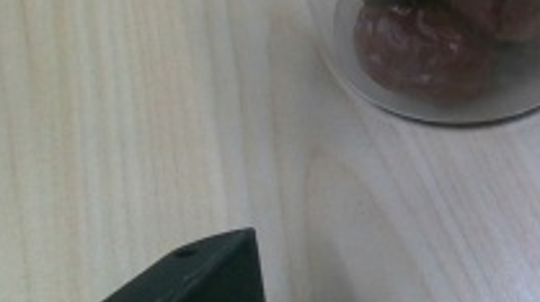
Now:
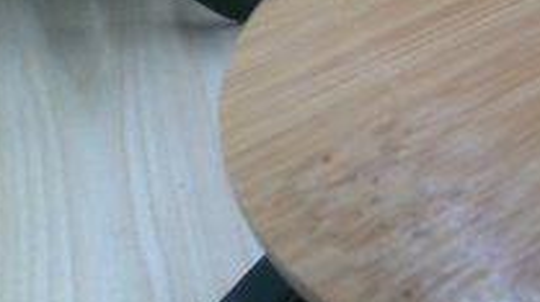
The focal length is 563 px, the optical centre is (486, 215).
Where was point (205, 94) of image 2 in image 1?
out of view
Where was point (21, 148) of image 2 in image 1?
out of view
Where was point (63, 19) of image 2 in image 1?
out of view
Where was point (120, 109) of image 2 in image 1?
out of view
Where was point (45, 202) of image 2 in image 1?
out of view
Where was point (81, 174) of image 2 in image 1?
out of view
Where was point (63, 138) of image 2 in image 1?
out of view
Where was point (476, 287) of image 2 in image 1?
out of view
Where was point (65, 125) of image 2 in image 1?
out of view
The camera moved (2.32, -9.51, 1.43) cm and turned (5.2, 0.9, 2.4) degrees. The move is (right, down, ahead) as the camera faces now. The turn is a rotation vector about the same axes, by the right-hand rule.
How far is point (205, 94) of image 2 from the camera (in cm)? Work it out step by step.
In image 1: out of view, so can't triangulate
Estimated depth ≈ 18.6 cm
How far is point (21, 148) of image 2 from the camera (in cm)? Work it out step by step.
In image 1: out of view, so can't triangulate
Estimated depth ≈ 17.4 cm
